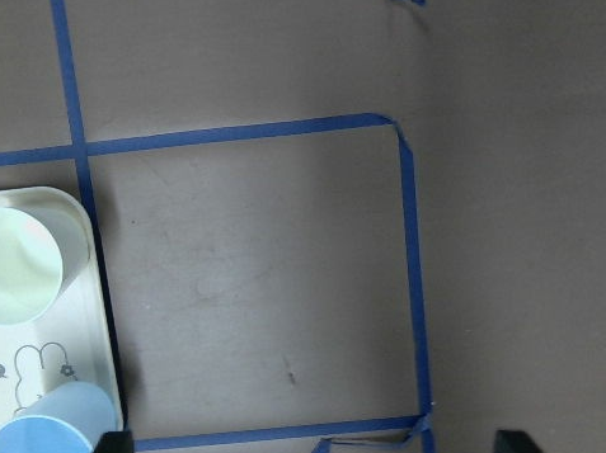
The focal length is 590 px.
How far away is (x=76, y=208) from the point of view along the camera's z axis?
1.411 feet

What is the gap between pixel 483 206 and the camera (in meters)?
0.446

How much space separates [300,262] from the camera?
0.448 meters

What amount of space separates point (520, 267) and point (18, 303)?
1.205 feet

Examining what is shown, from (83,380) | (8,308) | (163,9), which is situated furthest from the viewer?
(83,380)

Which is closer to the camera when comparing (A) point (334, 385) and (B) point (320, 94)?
(B) point (320, 94)

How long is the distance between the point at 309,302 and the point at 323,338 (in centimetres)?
3.0

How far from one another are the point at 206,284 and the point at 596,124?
31.1 centimetres

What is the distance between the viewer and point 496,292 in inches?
17.97

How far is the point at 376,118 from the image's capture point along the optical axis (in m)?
0.434

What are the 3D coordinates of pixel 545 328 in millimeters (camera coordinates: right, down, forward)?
(186, 78, 462)

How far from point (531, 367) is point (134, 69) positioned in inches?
14.84

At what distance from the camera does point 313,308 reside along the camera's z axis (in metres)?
0.454

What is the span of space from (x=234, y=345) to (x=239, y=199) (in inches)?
4.51

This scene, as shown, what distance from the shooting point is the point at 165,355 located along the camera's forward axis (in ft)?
1.498

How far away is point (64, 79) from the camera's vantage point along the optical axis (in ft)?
1.389

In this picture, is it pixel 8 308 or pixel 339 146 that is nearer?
pixel 8 308

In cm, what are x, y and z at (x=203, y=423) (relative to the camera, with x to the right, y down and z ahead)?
(-7.9, 15.7, 46.5)

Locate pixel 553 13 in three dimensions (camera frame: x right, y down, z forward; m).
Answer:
(0.177, -0.151, 0.428)

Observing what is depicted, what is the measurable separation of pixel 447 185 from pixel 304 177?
107 millimetres

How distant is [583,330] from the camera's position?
0.463 m

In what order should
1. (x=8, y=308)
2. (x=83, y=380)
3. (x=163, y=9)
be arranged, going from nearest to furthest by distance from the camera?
(x=8, y=308)
(x=163, y=9)
(x=83, y=380)

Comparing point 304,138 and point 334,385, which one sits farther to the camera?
point 334,385
